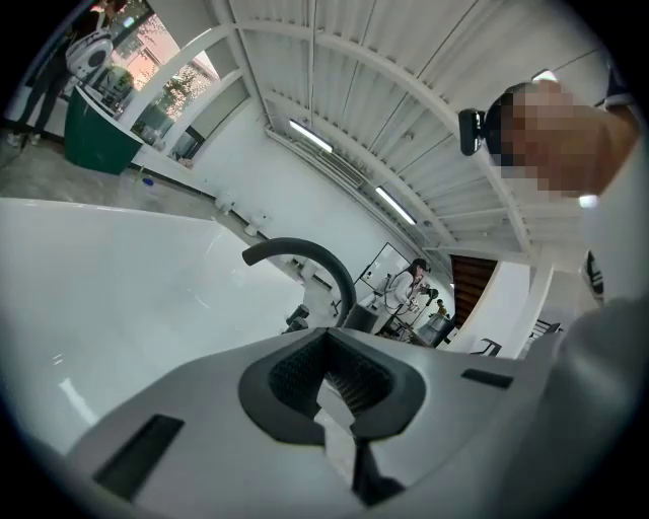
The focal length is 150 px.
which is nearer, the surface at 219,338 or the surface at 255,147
the surface at 219,338
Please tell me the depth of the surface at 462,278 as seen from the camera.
approximately 2.87 meters
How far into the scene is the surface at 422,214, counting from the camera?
approximately 2.80 meters
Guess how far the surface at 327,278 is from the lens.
approximately 4.18 meters
